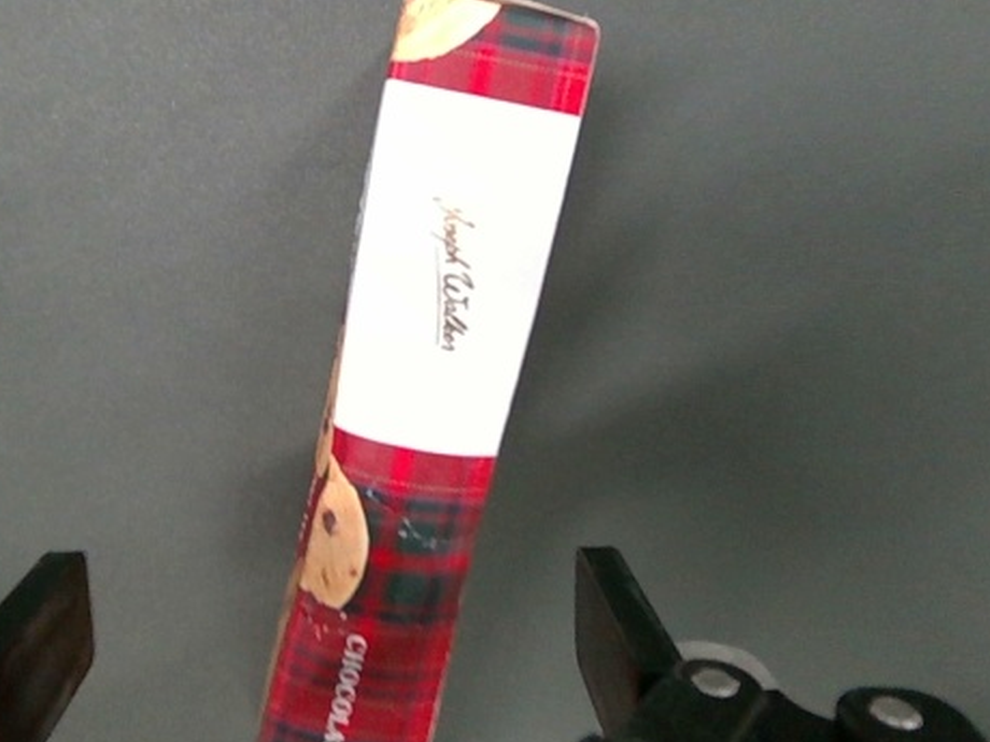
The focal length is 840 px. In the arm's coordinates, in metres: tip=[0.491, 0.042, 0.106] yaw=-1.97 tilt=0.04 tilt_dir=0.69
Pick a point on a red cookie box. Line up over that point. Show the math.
Red cookie box: at (455, 295)
Going straight down, the gripper lands at: (333, 515)
Error right in the image ≈ 0.026 m
Error up in the image ≈ 0.049 m
Image right, in the arm's axes = (cos(yaw), sin(yaw)) = (cos(-1.97), sin(-1.97)) = (-0.389, -0.921)
Image up, in the arm's axes = (-sin(yaw), cos(yaw)) = (0.921, -0.389)
Move = error right × image right + error up × image up = 0.026 × (-0.389, -0.921) + 0.049 × (0.921, -0.389) = (0.035, -0.043) m
Target = tip + move = (0.491, 0.042) + (0.035, -0.043) = (0.526, -0.001) m
Distance to move = √(0.035² + (-0.043)²) = 0.055 m
Lined up before the move (within 0.02 m)? 0.055 ≥ 0.02, so no
